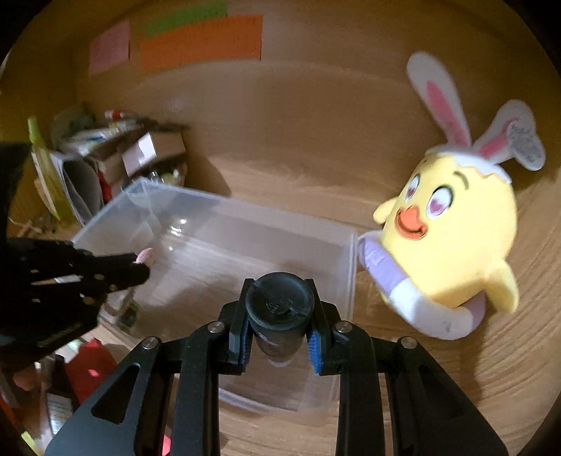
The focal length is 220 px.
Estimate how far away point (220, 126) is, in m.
0.269
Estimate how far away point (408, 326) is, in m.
0.193
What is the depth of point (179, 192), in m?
0.218
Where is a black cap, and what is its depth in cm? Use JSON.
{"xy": [279, 302], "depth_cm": 8.5}
